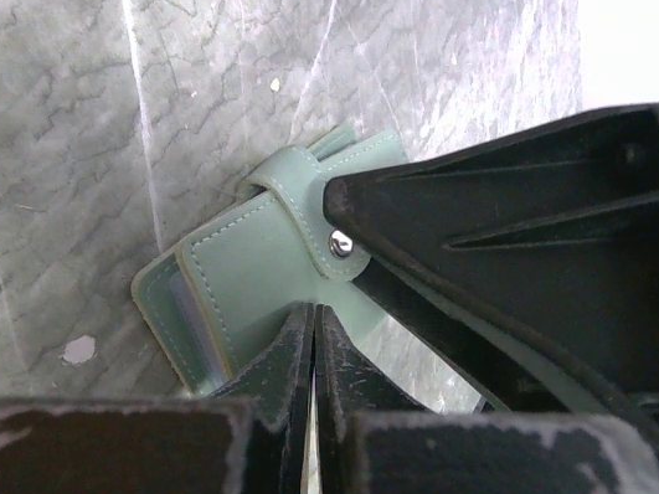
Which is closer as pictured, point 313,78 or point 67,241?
point 67,241

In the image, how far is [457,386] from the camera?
298 mm

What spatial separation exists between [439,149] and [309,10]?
4.33 inches

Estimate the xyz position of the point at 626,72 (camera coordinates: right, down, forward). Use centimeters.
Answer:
(28.2, -16.6, 46.6)

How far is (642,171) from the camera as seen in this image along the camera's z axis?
10.8 centimetres

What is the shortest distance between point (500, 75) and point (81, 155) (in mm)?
269

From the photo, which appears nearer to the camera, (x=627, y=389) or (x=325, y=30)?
(x=627, y=389)

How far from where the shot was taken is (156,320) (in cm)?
12.6

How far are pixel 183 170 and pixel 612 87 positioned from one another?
0.488 m

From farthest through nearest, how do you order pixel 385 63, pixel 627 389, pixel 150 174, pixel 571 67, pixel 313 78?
pixel 571 67
pixel 385 63
pixel 313 78
pixel 150 174
pixel 627 389

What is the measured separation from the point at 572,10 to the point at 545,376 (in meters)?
0.428

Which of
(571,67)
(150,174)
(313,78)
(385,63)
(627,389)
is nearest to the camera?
(627,389)

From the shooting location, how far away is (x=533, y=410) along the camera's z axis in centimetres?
13.4

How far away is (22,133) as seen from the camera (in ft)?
0.334

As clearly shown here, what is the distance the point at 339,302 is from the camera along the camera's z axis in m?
0.162

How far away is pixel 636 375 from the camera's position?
9.6 centimetres

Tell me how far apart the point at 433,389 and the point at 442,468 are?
257 mm

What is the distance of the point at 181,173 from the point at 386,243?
0.195 ft

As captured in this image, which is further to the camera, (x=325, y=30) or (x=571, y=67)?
(x=571, y=67)

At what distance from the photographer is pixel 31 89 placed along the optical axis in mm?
103

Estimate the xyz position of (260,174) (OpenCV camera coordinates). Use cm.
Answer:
(-2.0, -2.1, 14.2)

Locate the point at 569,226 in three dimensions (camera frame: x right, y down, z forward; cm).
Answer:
(5.2, -0.4, 10.7)

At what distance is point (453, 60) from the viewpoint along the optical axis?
25.4 cm
